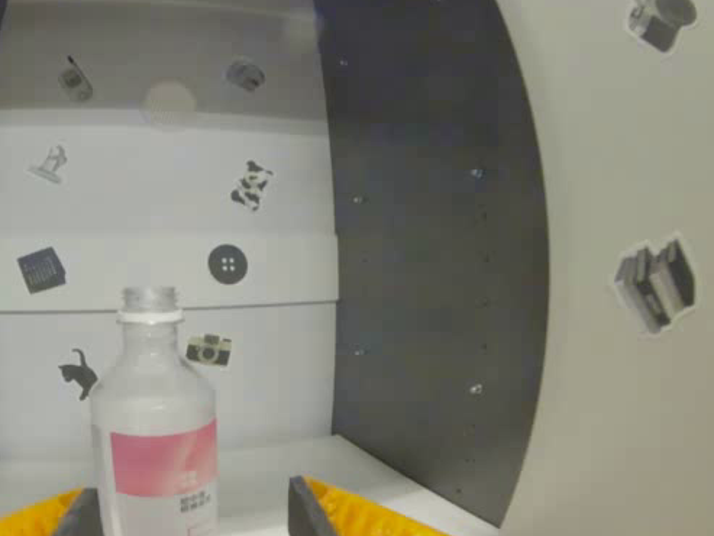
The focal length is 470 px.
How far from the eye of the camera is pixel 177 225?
13.8 cm

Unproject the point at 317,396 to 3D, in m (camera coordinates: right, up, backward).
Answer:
(-0.012, -0.052, -0.162)

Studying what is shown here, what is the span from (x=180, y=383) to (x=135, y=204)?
0.091 metres

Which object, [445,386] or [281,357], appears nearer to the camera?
[445,386]

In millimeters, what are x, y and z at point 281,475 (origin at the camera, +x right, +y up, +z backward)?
(-18, -71, -127)

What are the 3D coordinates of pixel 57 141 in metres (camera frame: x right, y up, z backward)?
(-0.091, 0.047, -0.118)

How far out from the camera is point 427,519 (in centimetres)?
10.3

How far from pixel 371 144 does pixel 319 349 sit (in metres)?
0.081

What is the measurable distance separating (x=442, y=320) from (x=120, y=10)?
0.159m

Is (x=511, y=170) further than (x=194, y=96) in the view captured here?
No

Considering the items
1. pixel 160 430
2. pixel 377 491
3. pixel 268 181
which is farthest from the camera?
pixel 268 181

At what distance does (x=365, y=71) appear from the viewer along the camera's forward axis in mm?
141

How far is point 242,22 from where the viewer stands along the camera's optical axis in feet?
0.501

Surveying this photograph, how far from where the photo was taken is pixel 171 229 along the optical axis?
0.449 ft

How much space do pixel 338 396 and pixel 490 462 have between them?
75 mm

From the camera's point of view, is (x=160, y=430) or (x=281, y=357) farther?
(x=281, y=357)

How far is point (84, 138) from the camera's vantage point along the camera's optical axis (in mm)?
123

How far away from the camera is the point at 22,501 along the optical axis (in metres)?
0.085

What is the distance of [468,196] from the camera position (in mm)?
109

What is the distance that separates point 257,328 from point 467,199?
8.3 centimetres

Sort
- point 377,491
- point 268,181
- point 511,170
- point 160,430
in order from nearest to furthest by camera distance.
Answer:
point 160,430 → point 511,170 → point 377,491 → point 268,181

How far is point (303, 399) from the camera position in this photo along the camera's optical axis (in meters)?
0.159

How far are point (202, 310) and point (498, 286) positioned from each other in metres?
0.091
